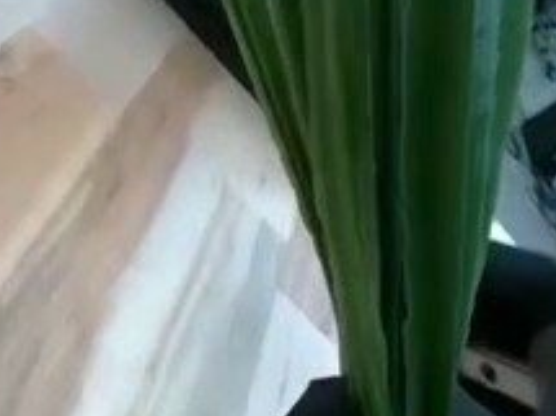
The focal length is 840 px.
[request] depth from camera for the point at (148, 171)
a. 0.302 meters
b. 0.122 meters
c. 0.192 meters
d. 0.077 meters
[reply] a.
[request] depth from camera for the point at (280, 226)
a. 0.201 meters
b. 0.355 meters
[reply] b.
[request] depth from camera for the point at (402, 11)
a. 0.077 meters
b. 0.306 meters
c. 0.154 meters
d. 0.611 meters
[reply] a.
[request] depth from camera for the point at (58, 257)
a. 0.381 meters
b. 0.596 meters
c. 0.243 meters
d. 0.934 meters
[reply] c.
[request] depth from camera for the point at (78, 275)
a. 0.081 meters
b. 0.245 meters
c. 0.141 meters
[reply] b.
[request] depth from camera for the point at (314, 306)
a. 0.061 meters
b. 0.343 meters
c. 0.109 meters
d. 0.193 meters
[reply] b.
